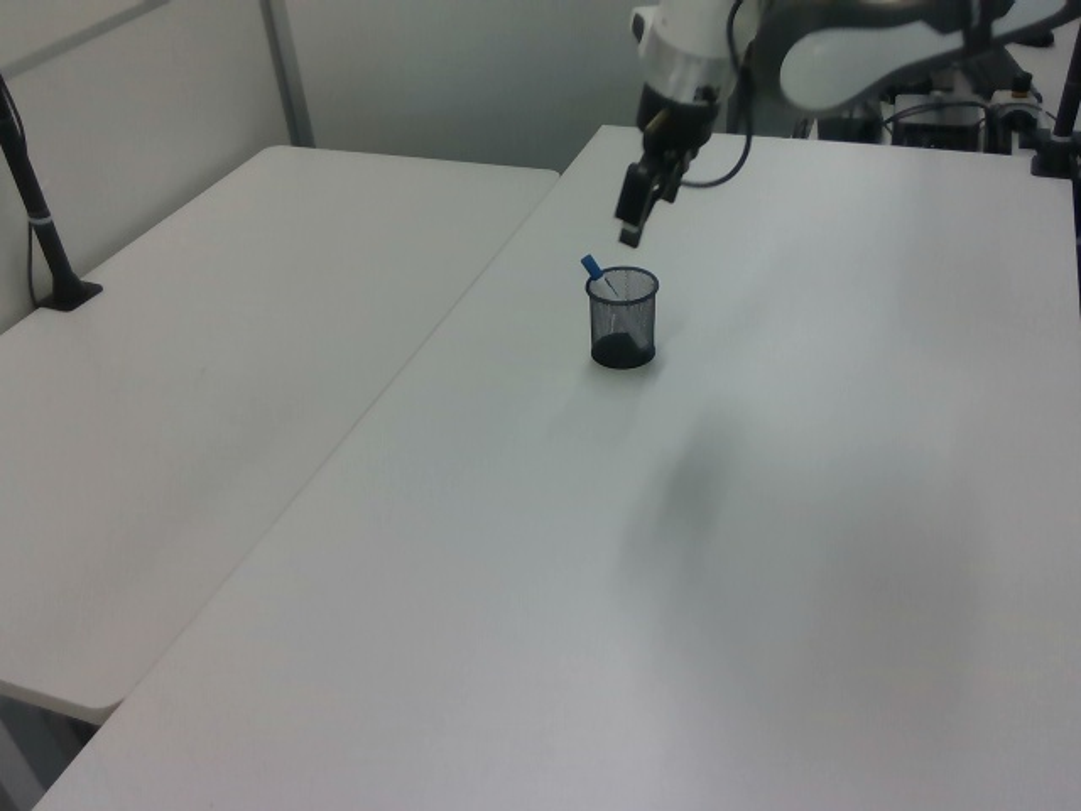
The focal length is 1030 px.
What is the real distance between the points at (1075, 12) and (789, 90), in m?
0.21
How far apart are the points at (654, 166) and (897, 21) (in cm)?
27.2
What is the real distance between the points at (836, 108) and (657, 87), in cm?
17.6
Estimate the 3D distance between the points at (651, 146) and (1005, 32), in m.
0.32
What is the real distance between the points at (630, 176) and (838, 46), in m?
0.24
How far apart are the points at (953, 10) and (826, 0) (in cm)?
9.1
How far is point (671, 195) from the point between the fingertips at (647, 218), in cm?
4.4
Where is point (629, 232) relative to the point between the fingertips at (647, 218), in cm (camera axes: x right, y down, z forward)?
-2.4, 2.3, -5.1
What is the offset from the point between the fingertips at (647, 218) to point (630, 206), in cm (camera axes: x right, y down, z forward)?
-2.4, 0.1, -7.2
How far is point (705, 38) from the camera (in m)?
0.87
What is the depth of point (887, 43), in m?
0.77
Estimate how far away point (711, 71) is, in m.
0.90
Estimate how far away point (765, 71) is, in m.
0.81
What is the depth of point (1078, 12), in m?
0.76
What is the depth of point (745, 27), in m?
0.88
